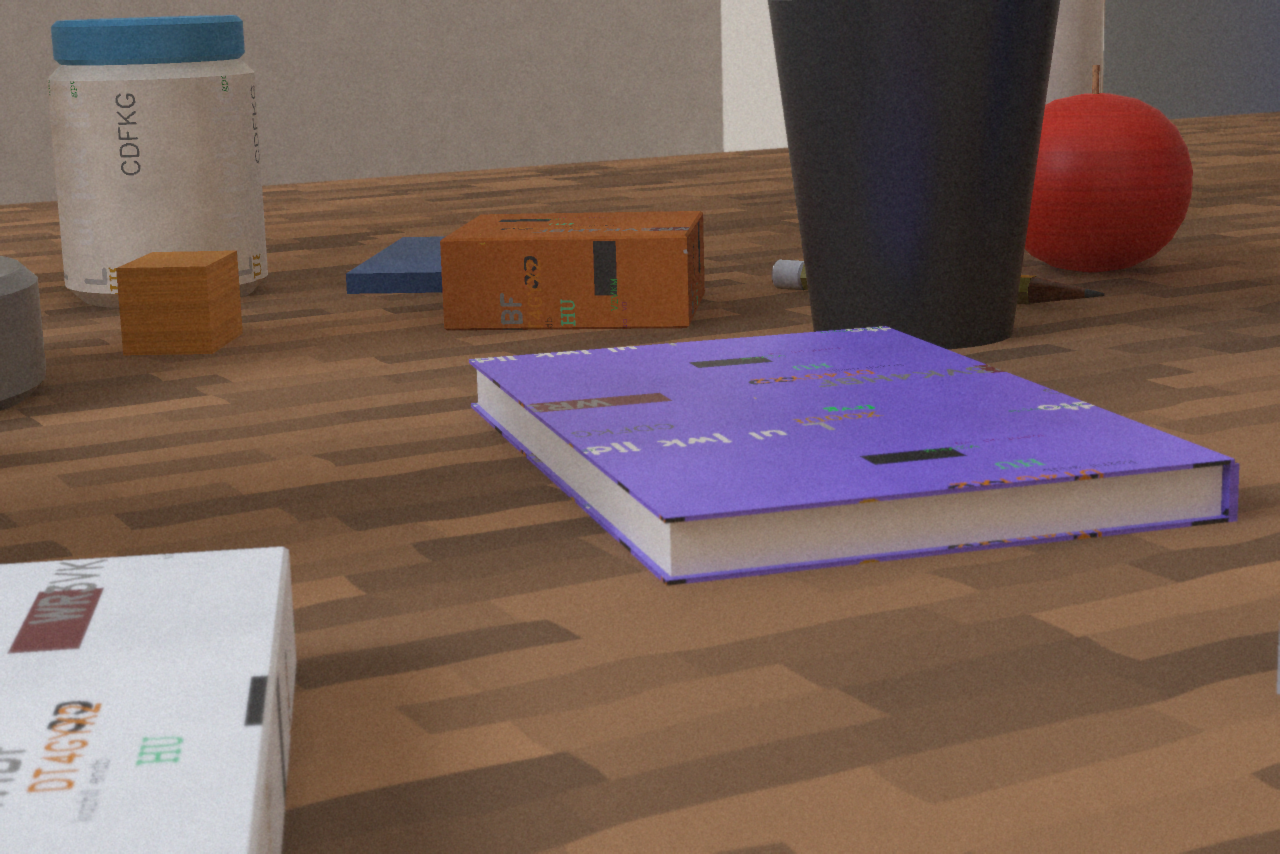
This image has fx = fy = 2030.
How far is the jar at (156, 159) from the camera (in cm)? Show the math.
Physical span ≈ 7.0 cm
Edge pixels: (55, 166), (259, 152)
Apparent span = √((259 − 55)² + (166 − 152)²) = 204 px
Distance = focal length × physical span ÷ apparent span = 2030 × 7.0 ÷ 204 = 69.7 cm
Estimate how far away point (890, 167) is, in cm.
57.3
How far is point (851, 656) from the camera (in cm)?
32.7
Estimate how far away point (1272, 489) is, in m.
0.423
